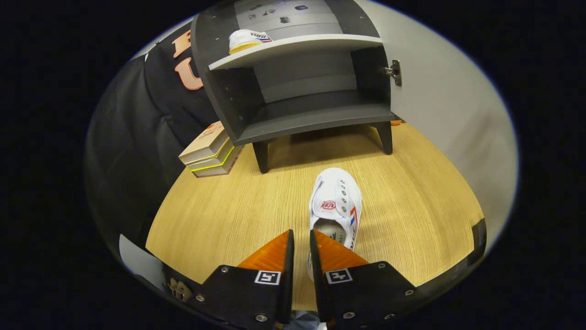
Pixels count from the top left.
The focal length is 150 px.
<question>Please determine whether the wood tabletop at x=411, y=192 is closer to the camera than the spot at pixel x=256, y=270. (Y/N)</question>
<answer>N</answer>
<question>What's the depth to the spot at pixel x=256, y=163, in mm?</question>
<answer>It's 408mm away.</answer>
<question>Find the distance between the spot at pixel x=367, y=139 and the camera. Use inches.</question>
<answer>I'd estimate 14.3in.</answer>
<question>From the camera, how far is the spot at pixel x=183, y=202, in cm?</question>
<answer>35.4cm.</answer>
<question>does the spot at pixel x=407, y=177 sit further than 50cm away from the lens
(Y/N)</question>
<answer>N</answer>
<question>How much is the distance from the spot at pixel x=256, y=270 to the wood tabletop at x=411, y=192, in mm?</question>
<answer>Roughly 275mm in a straight line.</answer>
